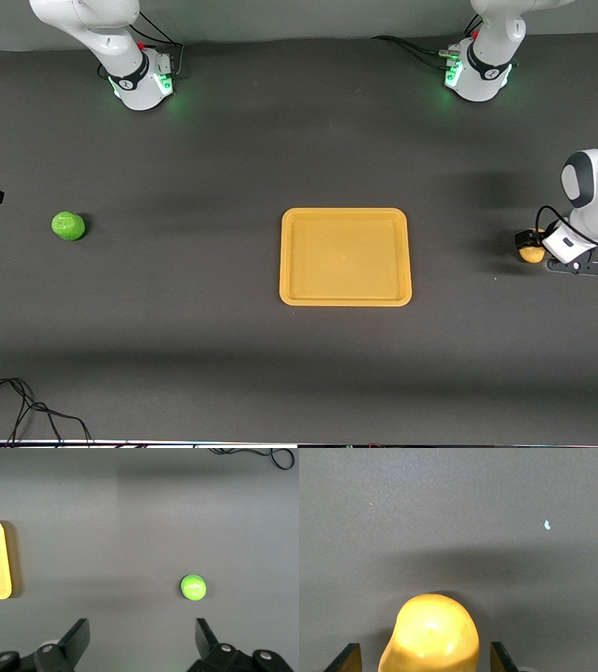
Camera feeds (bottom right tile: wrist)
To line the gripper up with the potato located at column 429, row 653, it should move 0.00 m to the right and 0.02 m up.
